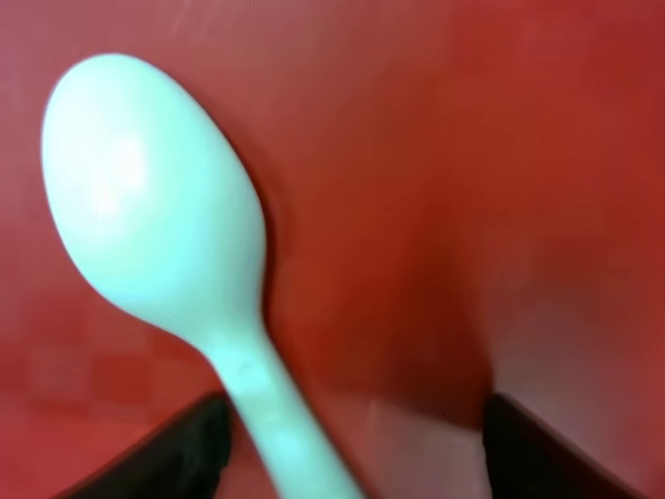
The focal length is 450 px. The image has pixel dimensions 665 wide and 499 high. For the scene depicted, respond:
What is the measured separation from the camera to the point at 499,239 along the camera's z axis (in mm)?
87

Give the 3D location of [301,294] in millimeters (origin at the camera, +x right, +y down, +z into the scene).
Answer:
(-6, 9, 91)

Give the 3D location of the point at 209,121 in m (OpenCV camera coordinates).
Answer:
(-0.022, -0.023, 0.082)

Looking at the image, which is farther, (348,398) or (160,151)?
(348,398)

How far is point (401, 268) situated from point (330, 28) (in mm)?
46

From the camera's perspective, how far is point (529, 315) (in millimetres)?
91

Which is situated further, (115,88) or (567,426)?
(567,426)

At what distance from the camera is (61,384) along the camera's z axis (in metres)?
0.098

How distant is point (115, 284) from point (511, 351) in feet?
0.259

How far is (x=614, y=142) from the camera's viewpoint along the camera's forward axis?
8.2cm

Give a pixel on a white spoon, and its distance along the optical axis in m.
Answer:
[143,194], 0.077 m

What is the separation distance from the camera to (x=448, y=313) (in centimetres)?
9.2

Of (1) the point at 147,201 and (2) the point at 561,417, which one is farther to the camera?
(2) the point at 561,417

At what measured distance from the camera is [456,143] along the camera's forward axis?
0.273 ft

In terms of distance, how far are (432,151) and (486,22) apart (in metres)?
0.024

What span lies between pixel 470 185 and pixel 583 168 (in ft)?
0.073

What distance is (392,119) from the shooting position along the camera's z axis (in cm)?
8.2

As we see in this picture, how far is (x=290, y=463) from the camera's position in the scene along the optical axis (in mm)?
97
